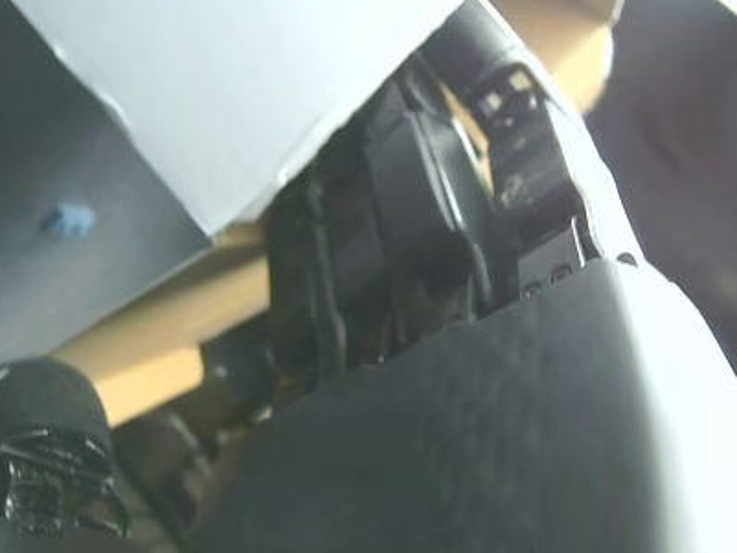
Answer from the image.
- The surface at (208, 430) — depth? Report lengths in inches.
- 97 inches
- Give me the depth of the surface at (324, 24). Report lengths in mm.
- 126 millimetres
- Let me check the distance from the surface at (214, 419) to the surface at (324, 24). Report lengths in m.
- 2.49 metres
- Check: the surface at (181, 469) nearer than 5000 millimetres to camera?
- Yes
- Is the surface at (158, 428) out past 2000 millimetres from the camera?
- Yes
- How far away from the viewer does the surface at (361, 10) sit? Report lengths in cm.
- 12 centimetres
